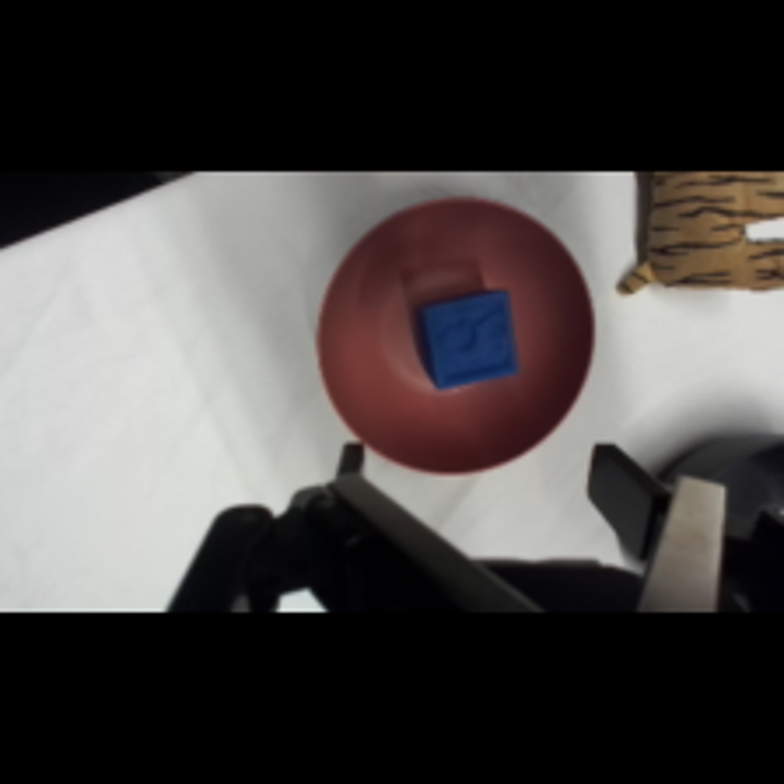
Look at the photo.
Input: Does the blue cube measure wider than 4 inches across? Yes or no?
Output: No.
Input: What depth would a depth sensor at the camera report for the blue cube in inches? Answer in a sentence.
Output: The distance from the camera to the blue cube is 11 inches.
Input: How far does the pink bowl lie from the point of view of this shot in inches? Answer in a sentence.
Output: In camera coordinates, the pink bowl has a depth of 12 inches.
